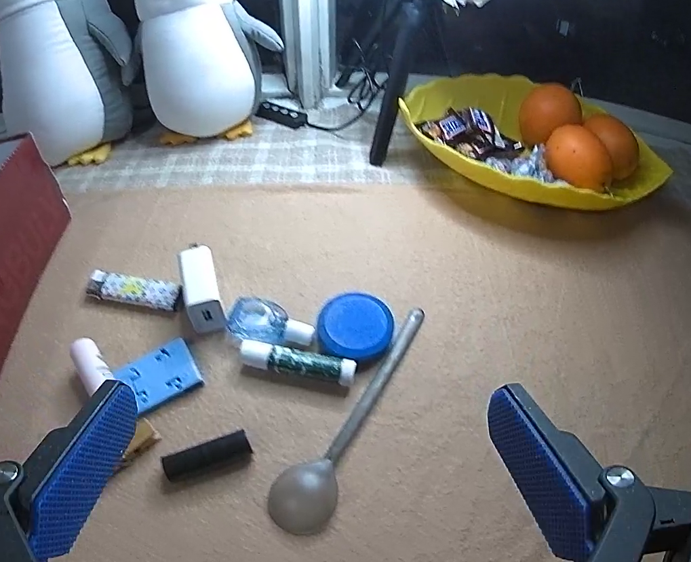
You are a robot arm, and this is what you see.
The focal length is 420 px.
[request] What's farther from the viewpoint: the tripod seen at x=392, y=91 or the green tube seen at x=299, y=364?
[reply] Depth comparison of the tripod seen at x=392, y=91 and the green tube seen at x=299, y=364: the farther is the tripod.
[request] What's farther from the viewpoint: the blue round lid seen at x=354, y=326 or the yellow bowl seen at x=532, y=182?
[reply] Depth comparison of the blue round lid seen at x=354, y=326 and the yellow bowl seen at x=532, y=182: the farther is the yellow bowl.
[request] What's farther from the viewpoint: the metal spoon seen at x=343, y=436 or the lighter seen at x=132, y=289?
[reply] Depth comparison of the metal spoon seen at x=343, y=436 and the lighter seen at x=132, y=289: the farther is the lighter.
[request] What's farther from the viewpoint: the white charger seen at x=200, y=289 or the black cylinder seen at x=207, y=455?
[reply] Depth comparison of the white charger seen at x=200, y=289 and the black cylinder seen at x=207, y=455: the farther is the white charger.
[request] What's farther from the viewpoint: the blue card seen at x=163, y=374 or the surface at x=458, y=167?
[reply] Depth comparison of the blue card seen at x=163, y=374 and the surface at x=458, y=167: the farther is the surface at x=458, y=167.
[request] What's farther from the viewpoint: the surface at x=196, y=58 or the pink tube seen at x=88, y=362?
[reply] Depth comparison of the surface at x=196, y=58 and the pink tube seen at x=88, y=362: the farther is the surface at x=196, y=58.
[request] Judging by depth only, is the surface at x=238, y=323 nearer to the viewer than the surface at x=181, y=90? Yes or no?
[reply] yes
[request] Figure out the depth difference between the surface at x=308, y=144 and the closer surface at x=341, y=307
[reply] In this image, the surface at x=308, y=144 is behind the surface at x=341, y=307 by roughly 14.2 cm.
